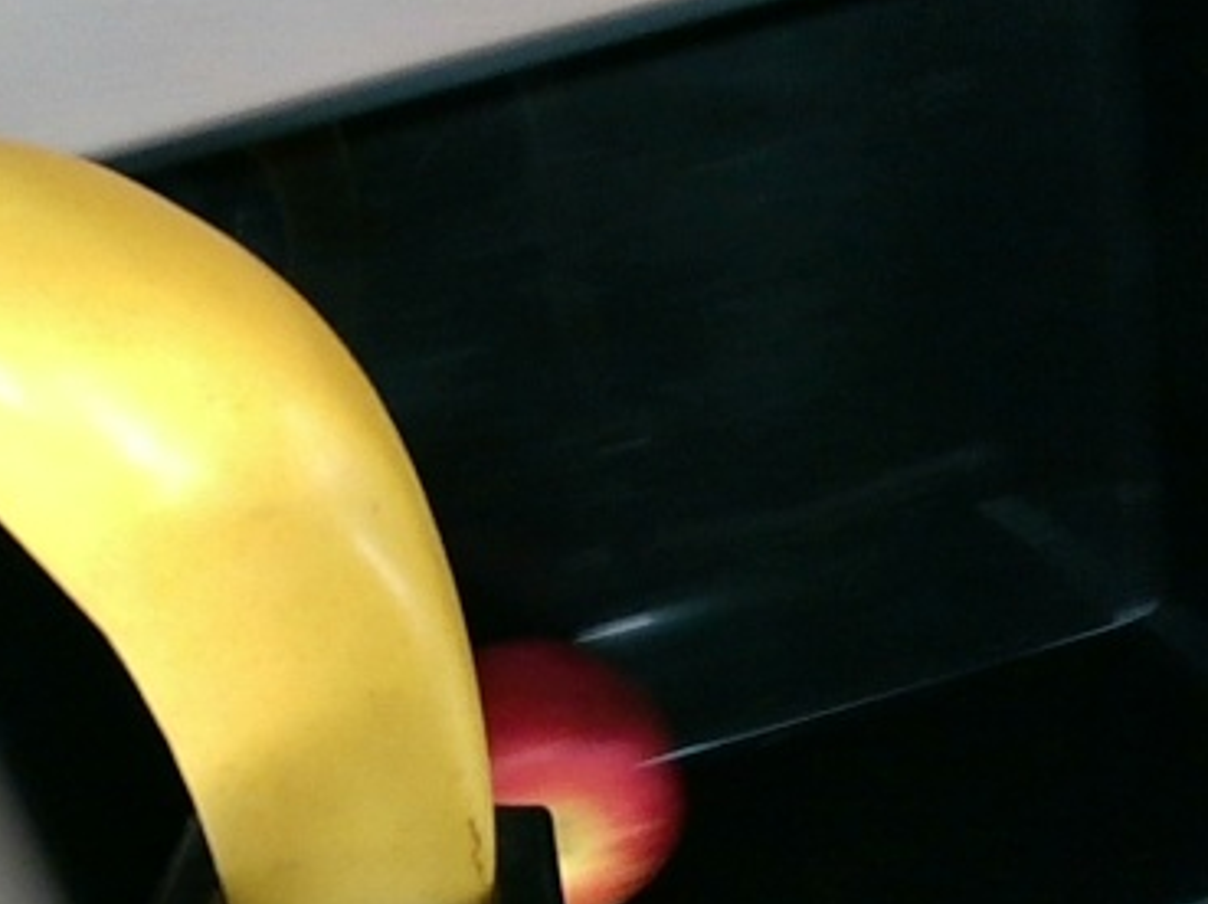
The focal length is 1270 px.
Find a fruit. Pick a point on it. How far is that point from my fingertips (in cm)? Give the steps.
Where the fingertips would meet: at (372, 880), depth ≈ 16.4 cm
Fruit: at (577, 738), depth ≈ 33.1 cm
Ahead = object depth − fingertip depth = 33.1 − 16.4 = 16.7 cm
Right of the fingertips ≈ 4.3 cm
Down from the fingertips ≈ 2.6 cm
Straight-line distance = √(ahead² + right² + down²) = √(16.7² + 4.3² + 2.6²) = 17.4 cm
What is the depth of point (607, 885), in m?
0.335
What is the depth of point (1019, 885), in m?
0.329
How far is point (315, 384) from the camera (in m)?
0.134
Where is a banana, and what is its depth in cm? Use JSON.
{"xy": [60, 339], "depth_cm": 12.7}
